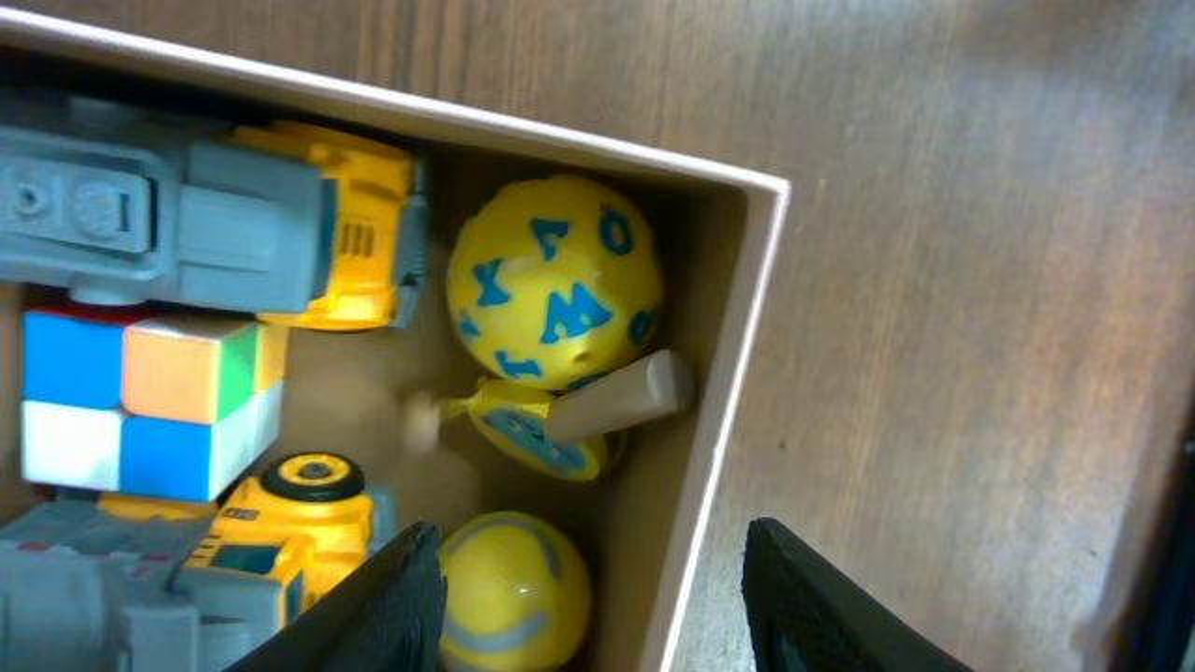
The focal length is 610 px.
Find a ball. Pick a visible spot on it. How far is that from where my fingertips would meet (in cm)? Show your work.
Where the fingertips would meet: at (593, 551), depth ≈ 9.5 cm
Ball: at (553, 269), depth ≈ 16.0 cm
Ahead = object depth − fingertip depth = 16.0 − 9.5 = 6.5 cm
Right of the fingertips ≈ -1.1 cm
Down from the fingertips ≈ -5.2 cm
Total distance = √(ahead² + right² + down²) = √(6.5² + (-1.1)² + (-5.2)²) = 8.4 cm
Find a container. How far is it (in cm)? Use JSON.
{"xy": [600, 510], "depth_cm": 23.7}
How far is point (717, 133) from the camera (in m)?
0.215
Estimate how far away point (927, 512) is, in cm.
25.9
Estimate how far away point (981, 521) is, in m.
0.262
